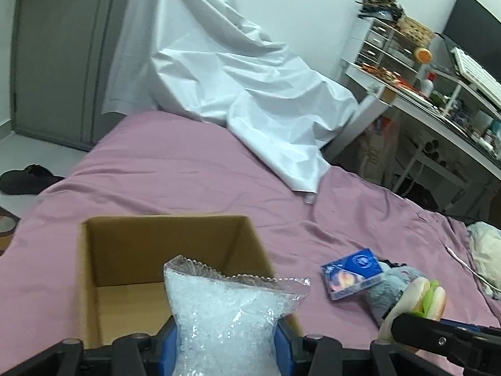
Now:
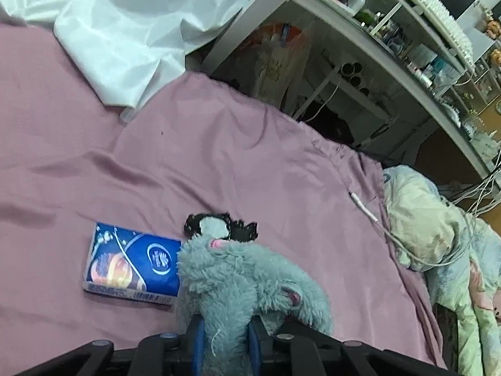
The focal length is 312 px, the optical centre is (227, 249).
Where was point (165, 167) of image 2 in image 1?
[343, 233]
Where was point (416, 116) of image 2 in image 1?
[484, 177]
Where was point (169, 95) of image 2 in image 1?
[327, 184]
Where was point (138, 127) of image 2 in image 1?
[321, 207]
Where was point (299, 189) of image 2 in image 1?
[416, 246]
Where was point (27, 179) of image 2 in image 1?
[270, 236]
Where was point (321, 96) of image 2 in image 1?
[409, 172]
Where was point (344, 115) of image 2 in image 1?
[428, 186]
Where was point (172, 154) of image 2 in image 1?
[343, 225]
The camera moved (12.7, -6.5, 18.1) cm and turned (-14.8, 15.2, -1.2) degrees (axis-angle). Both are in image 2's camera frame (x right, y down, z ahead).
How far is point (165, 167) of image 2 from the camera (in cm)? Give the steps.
Same point in image 1: (343, 233)
Lens distortion: too large to triangulate
Estimated depth ≈ 32.2 cm
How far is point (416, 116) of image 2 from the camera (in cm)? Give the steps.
Same point in image 1: (484, 177)
Lens distortion: too large to triangulate
Estimated depth ≈ 102.9 cm
